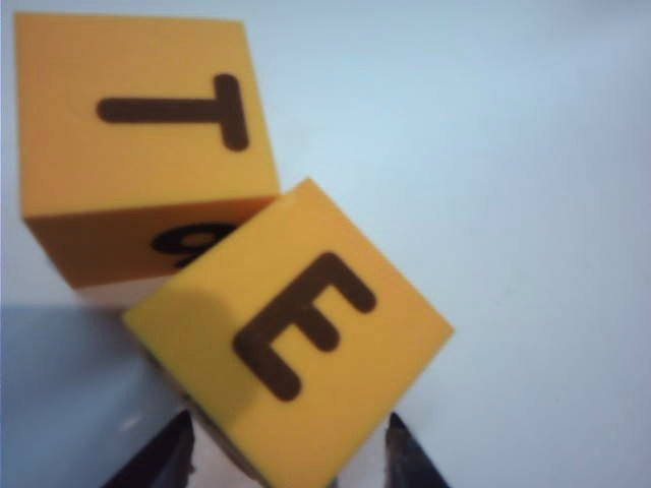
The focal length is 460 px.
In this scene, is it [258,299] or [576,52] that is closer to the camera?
[258,299]

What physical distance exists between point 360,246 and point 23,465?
0.097m

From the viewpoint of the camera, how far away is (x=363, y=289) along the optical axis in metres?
0.100

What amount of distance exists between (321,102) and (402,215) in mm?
53

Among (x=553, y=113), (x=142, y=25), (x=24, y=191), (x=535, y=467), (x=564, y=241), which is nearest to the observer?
(x=24, y=191)

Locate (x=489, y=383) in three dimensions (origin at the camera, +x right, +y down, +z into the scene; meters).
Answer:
(0.052, 0.047, 0.157)

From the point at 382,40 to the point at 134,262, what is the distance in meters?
0.141

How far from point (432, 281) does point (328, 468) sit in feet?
0.299

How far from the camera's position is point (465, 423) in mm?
149

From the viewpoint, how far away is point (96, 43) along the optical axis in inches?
3.99

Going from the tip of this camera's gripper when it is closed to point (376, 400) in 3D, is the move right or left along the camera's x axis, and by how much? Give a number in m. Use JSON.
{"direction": "right", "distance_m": 0.018}

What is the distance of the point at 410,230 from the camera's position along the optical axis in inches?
6.64

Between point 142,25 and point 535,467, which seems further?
point 535,467

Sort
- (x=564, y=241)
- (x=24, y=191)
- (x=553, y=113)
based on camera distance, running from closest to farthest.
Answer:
(x=24, y=191), (x=564, y=241), (x=553, y=113)

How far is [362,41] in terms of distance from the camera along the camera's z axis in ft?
0.639

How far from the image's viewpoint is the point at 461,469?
14.4 centimetres

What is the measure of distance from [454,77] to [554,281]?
96 millimetres

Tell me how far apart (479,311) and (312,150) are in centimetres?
8.3

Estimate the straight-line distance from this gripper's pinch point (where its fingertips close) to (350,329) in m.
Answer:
0.024

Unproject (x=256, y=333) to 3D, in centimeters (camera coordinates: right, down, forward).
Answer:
(-1.5, 1.7, 8.9)

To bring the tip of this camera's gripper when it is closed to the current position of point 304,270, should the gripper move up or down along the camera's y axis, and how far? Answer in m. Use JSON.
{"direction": "up", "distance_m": 0.033}

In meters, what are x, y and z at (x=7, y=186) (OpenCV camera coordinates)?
(-0.094, -0.017, 0.133)

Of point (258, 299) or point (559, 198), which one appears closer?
point (258, 299)

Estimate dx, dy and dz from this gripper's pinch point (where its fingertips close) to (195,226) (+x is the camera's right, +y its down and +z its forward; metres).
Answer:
(-0.023, -0.042, 0.012)

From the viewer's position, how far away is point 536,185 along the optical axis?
0.195 metres

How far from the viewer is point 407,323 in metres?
0.100

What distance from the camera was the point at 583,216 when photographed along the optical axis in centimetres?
19.7
